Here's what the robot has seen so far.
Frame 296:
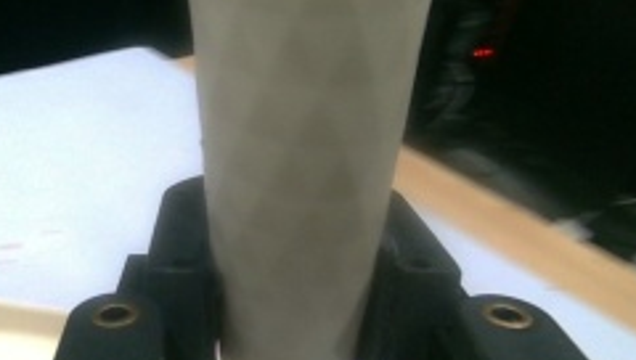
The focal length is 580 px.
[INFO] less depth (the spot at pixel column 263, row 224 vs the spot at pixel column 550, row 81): spot at pixel column 263, row 224
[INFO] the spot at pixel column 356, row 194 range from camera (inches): 3
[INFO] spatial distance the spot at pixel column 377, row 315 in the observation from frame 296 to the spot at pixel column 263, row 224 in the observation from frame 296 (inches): 1
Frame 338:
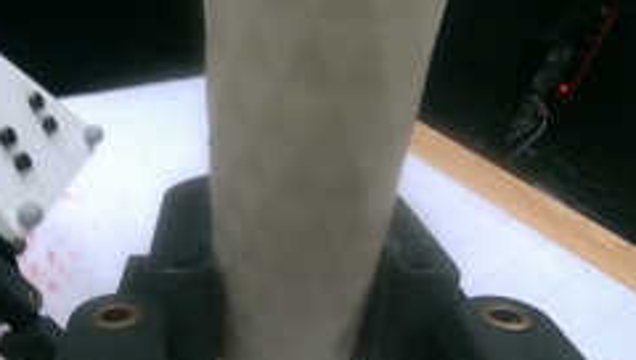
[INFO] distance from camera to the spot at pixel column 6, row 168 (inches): 5
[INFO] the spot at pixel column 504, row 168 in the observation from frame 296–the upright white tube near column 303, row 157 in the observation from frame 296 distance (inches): 77
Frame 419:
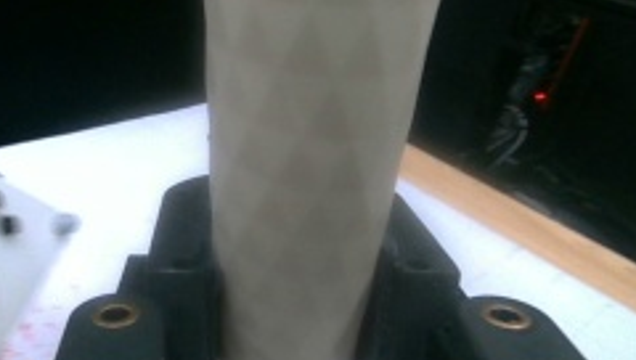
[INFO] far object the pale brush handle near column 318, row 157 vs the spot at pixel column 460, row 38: spot at pixel column 460, row 38
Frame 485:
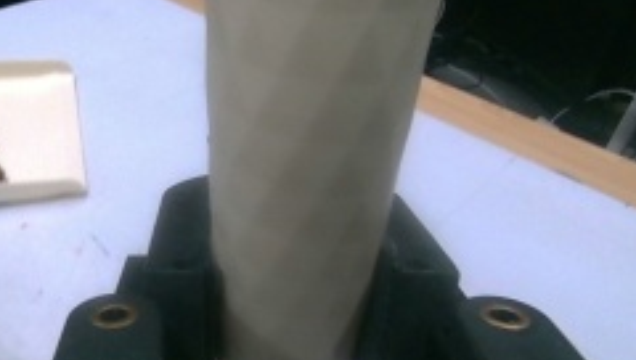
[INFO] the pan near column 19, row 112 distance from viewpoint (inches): 17
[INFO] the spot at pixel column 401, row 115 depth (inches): 3
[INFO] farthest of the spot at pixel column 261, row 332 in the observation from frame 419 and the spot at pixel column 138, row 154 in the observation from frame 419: spot at pixel column 138, row 154 in the observation from frame 419
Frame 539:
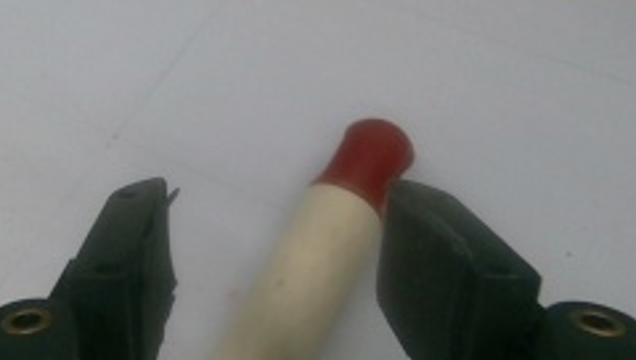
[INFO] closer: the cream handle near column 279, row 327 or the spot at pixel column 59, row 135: cream handle near column 279, row 327
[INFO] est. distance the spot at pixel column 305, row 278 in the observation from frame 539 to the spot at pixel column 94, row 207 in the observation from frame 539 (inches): 3
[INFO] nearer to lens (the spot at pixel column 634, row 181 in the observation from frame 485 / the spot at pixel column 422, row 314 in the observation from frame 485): spot at pixel column 422, row 314 in the observation from frame 485
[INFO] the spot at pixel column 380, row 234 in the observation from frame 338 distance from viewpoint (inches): 3
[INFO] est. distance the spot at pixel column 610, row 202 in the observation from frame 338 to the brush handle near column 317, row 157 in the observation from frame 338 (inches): 77
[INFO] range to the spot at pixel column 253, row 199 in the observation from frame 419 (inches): 3
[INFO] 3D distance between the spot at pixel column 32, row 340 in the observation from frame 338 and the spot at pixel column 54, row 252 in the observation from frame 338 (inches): 4
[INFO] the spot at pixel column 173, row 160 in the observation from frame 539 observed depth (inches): 7
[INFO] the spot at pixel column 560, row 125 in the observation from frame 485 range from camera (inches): 71
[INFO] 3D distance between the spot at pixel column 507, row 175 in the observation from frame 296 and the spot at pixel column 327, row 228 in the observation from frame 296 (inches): 76
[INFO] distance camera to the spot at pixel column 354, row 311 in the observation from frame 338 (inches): 3
